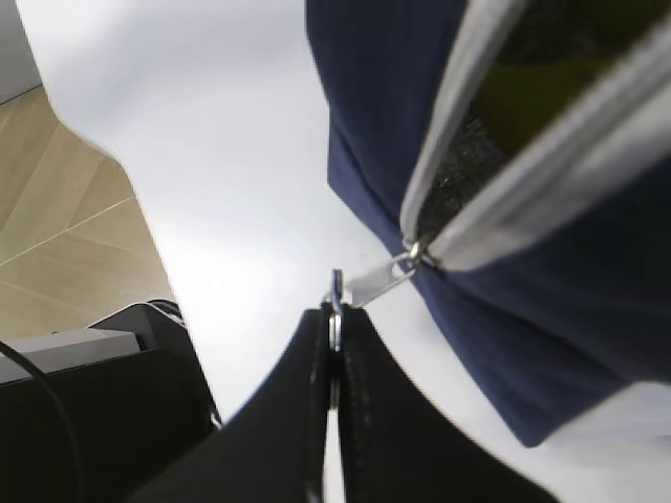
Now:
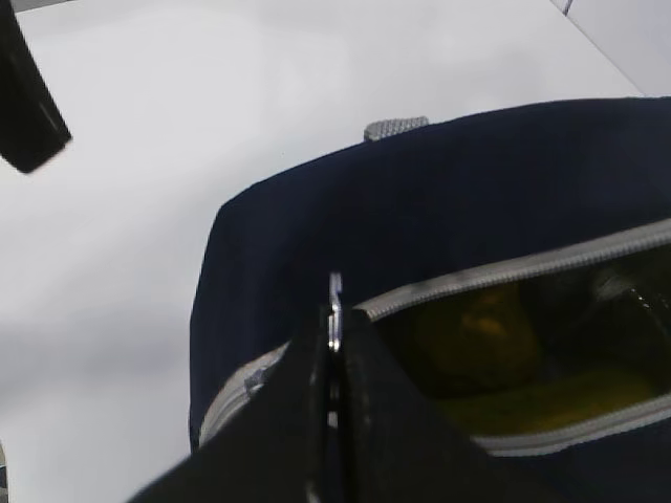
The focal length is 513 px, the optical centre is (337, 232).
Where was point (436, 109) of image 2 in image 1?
out of view
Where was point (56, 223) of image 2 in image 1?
out of view
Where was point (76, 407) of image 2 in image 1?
[195, 119]
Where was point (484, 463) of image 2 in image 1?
on the gripper
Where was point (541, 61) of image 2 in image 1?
out of view
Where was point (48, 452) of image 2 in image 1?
[175, 169]
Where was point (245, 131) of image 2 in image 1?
out of view
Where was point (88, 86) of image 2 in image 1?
out of view
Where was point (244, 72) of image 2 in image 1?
out of view
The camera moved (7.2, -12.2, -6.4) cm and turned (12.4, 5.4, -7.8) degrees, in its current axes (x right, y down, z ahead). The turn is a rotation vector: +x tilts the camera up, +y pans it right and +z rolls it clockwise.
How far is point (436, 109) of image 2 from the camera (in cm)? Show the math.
Match in image 1: out of view, so can't triangulate
Estimated depth: about 49.6 cm
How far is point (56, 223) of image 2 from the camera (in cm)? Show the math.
Match in image 1: out of view, so can't triangulate
Estimated depth: about 40.0 cm
